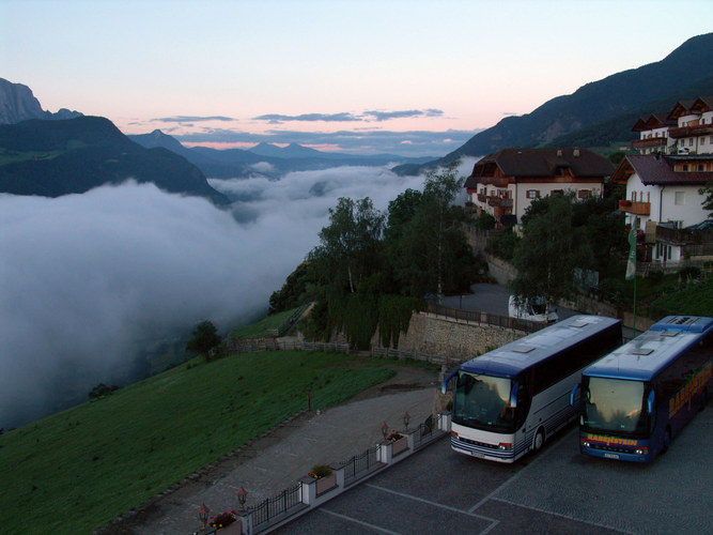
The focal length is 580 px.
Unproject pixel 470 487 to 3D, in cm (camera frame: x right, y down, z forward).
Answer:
(327, 627, 1662)

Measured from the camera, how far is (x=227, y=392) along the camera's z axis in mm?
45719

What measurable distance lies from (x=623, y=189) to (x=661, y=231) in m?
20.2

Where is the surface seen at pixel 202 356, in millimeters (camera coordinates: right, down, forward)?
(-18111, 10502, 68500)

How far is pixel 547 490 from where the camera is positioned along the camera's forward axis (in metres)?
16.1

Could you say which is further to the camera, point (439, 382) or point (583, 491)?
point (439, 382)

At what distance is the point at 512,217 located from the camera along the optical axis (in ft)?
221

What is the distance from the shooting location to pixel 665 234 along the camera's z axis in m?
40.7

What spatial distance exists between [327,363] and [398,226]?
106 ft

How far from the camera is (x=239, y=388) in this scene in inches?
1791

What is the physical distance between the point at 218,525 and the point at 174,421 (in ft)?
98.6

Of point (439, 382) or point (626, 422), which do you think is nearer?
point (626, 422)

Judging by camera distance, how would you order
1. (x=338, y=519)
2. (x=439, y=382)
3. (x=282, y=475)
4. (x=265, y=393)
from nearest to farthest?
(x=338, y=519), (x=282, y=475), (x=439, y=382), (x=265, y=393)

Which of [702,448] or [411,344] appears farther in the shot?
[411,344]

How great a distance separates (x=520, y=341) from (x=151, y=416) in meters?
34.5

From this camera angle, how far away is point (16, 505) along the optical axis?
34.6 m

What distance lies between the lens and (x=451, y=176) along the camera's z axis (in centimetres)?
4772

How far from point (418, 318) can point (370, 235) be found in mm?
10966

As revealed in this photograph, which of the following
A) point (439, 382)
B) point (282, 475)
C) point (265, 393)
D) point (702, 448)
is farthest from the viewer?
point (265, 393)

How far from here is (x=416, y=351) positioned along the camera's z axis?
41.8 metres

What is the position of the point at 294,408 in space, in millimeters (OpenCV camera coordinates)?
(-3854, 8737, 36188)

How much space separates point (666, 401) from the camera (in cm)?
1733

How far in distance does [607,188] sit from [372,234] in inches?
1366
